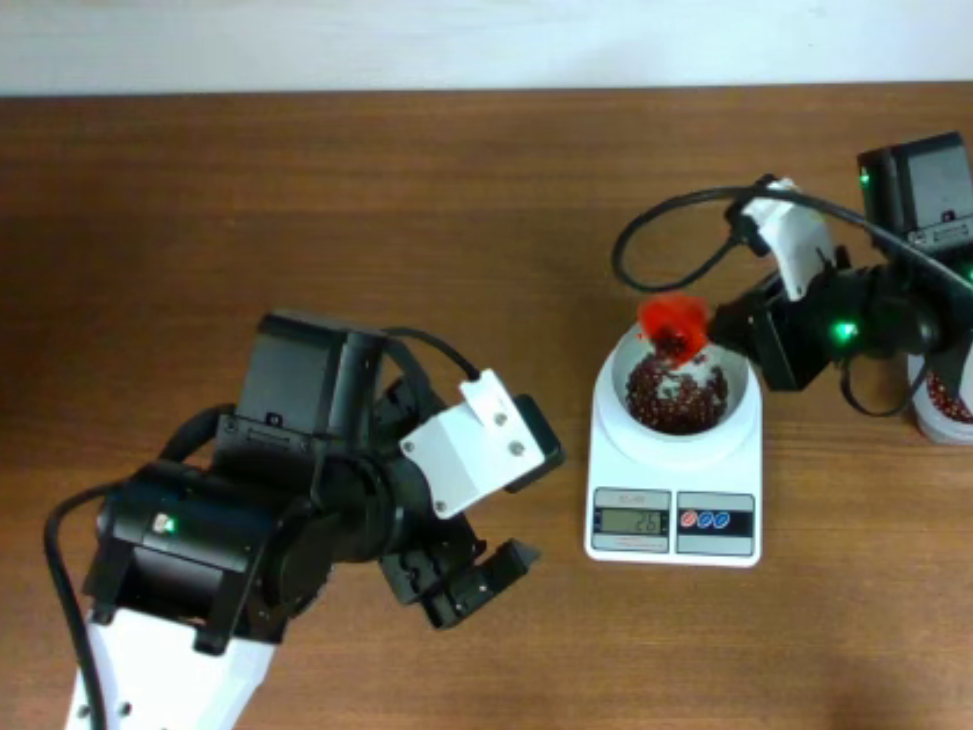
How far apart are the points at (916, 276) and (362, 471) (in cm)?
31.9
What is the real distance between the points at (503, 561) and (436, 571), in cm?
3.8
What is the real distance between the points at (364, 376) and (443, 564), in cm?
12.8
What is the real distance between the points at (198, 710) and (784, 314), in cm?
42.7
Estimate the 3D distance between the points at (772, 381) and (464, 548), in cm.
25.0
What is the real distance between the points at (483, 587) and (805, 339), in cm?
26.9
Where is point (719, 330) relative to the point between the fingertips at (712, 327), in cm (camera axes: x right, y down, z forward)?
0.4, 0.3, -1.3
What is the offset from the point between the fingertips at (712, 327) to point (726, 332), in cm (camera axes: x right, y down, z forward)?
0.9, 0.4, -1.2
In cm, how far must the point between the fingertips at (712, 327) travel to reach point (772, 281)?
8.5
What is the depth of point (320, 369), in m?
0.48
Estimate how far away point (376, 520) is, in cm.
54.4
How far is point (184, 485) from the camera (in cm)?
44.1
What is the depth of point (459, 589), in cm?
60.4
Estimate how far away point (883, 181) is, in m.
0.62
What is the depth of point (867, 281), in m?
0.66
